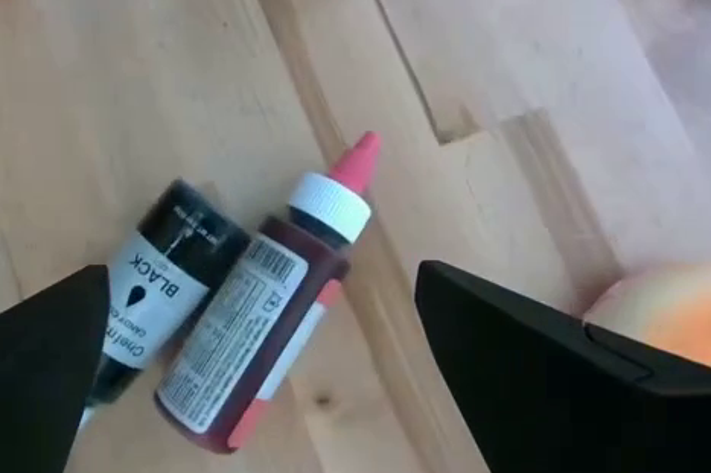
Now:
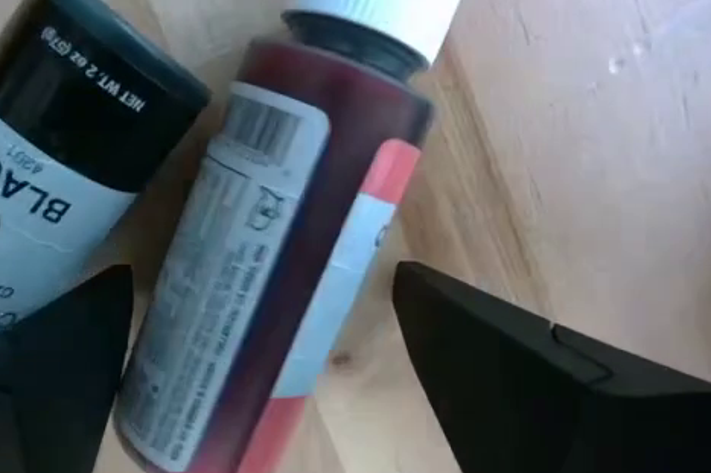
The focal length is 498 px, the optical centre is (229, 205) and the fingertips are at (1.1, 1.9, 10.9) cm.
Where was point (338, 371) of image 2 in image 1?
[321, 408]
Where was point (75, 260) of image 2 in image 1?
[178, 318]
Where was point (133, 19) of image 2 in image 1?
[207, 198]
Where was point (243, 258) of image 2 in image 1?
[257, 324]
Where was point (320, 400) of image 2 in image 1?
[308, 423]
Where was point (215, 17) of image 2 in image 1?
[249, 200]
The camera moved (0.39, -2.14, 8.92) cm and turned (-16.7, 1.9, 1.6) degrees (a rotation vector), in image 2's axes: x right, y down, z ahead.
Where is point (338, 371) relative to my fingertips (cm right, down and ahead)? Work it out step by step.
In image 1: (321, 408)
Lens distortion: small
With the camera's turn undone = (321, 408) rotated by (16.7, -1.9, -1.6) degrees = (301, 250)
Parallax in y = 250 − 371 = -121 px
Pixels from centre = 250 − 205 = 45 px
Depth = (focal length × move down − pixels from centre × move ahead) / parallax = (498 × (-2.14) − 45 × 8.92) / (-121) = (-1065.72 − 401.4) / (-121) = -1467.12 / (-121) = 12.1 cm
Right of the camera = (x − centre x) × depth / focal length = (338 − 229) × 12.1 / 498 = 2.6 cm
Down from the camera = (y − centre y) × depth / focal length = (371 − 205) × 12.1 / 498 = 4.0 cm
Offset = (right, down, depth) − fingertips = (2.6, 4.0, 12.1) − (1.1, 1.9, 10.9) = (1.5, 2.1, 1.2) cm
Between the fingers? no
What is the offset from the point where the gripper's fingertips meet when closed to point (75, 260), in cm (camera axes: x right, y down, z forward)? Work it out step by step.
In image 1: (178, 318)
Lens distortion: small
With the camera's turn undone = (178, 318) rotated by (16.7, -1.9, -1.6) degrees = (164, 173)
Parallax in x = 164 − 75 = 89 px
Pixels from centre = 164 − 229 = -65 px
Depth = (focal length × move right − pixels from centre × move ahead) / parallax = (498 × 0.39 − (-65) × 8.92) / 89 = (194.22 − (-579.8)) / 89 = 774.02 / 89 = 8.7 cm
Right of the camera = (x − centre x) × depth / focal length = (75 − 229) × 8.7 / 498 = -2.7 cm
Down from the camera = (y − centre y) × depth / focal length = (260 − 205) × 8.7 / 498 = 1.0 cm
Offset = (right, down, depth) − fingertips = (-2.7, 1.0, 8.7) − (1.1, 1.9, 10.9) = (-3.8, -0.9, -2.2) cm
Between the fingers? maybe
